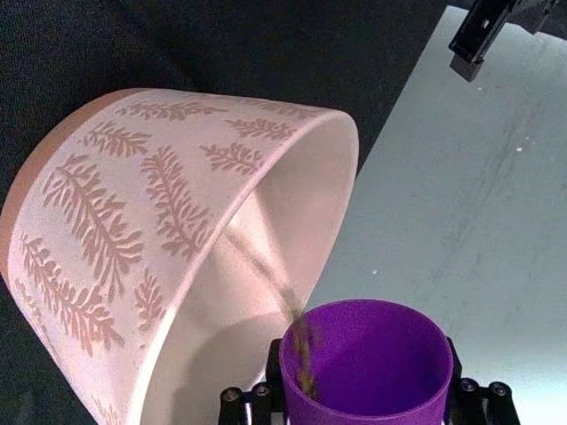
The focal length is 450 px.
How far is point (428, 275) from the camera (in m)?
0.792
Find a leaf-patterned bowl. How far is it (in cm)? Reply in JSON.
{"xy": [113, 201], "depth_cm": 11.8}
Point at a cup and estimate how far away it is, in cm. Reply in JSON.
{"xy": [365, 371], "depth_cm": 16.5}
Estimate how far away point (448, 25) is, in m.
0.922
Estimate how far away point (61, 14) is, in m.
0.130
